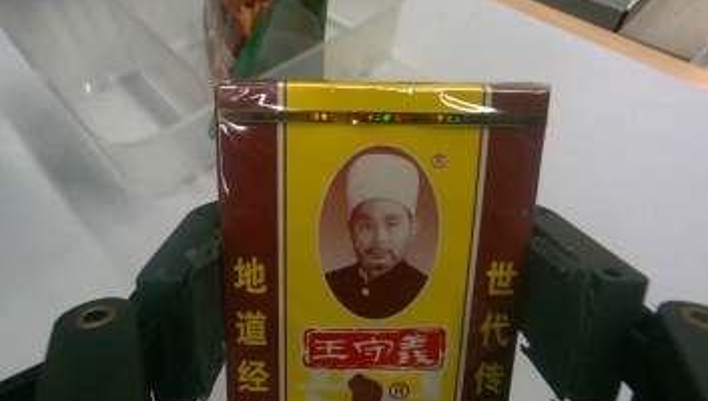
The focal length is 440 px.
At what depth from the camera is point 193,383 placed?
0.069 meters

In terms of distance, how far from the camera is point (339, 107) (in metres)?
0.075

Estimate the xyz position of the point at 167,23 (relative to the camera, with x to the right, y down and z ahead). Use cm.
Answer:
(-14.2, -13.5, 32.2)

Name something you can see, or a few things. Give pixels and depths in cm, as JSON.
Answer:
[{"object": "pouch", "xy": [261, 11], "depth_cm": 22.6}, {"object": "tub", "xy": [135, 93], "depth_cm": 31.0}]

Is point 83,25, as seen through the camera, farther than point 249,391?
Yes

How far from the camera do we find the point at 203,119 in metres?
0.229

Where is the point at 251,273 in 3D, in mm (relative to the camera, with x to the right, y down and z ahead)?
(-19, 14, 81)

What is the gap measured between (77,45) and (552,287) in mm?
330

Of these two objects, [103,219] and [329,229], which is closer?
[329,229]

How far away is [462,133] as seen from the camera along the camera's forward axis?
3.05 inches

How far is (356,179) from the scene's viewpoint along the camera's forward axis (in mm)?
78

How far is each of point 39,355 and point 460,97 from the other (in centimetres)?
22.6

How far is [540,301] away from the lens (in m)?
0.081

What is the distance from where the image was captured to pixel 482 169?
0.079m

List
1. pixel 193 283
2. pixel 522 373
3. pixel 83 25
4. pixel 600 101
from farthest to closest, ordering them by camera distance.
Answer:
pixel 600 101 > pixel 83 25 > pixel 522 373 > pixel 193 283

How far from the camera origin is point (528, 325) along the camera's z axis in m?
0.085

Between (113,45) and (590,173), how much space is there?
0.332 m

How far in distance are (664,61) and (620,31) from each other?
1.418 metres
